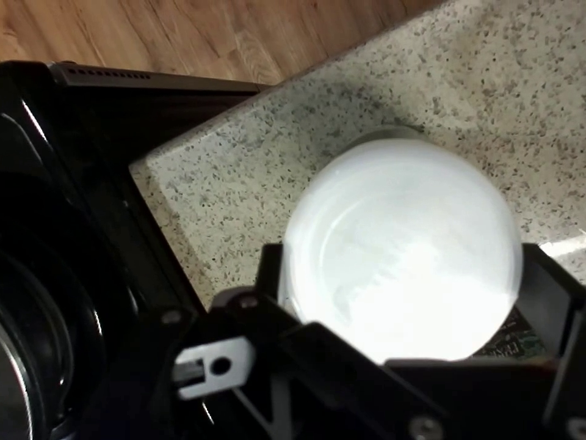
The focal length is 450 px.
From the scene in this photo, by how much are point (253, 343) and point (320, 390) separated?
0.083ft

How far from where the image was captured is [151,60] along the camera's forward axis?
1.241 metres

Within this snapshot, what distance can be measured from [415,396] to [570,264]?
338 millimetres

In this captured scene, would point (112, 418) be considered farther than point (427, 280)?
No

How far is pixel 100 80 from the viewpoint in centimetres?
42.4

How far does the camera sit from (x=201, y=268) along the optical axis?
1.343ft

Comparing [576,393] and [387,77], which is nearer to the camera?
[576,393]

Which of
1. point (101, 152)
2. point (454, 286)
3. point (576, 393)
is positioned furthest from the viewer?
point (101, 152)

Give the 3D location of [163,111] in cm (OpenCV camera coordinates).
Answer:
(-14.4, -12.1, 50.9)

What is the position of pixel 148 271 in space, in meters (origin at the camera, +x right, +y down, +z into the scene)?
(-0.118, 0.042, 0.374)

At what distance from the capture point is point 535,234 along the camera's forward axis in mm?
345

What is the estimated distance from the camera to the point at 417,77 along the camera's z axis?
1.094 ft

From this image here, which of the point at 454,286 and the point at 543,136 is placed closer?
the point at 454,286

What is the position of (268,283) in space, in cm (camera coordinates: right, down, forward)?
(-0.7, 1.9, 13.3)

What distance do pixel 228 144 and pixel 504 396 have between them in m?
0.321

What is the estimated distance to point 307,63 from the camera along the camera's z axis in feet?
3.802

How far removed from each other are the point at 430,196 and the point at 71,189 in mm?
291

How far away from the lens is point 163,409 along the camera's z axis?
0.086 metres

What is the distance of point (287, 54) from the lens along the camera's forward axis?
1.162m

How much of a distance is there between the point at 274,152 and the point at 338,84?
0.244ft

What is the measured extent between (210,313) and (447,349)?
90mm

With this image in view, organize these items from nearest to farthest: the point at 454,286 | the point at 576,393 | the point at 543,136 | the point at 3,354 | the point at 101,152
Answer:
the point at 576,393 < the point at 454,286 < the point at 3,354 < the point at 543,136 < the point at 101,152

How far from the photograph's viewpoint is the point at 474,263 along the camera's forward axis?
0.150m
